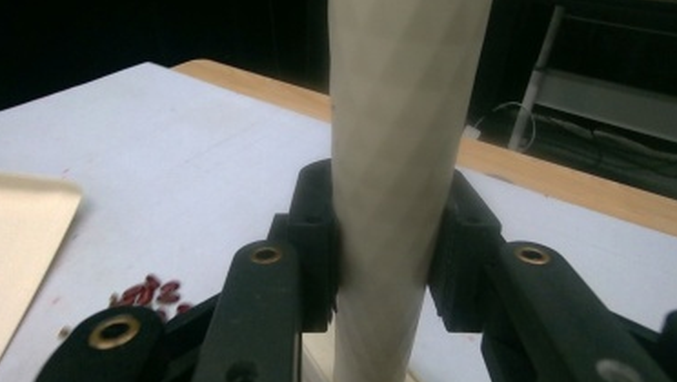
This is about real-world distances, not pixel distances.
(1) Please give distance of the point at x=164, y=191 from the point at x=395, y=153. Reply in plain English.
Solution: About 342 millimeters, straight-line.
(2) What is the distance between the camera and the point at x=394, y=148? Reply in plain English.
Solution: Looks like 65 millimeters.
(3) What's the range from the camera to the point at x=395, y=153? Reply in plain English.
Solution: Around 66 millimeters.
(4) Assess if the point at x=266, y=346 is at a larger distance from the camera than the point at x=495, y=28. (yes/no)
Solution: No
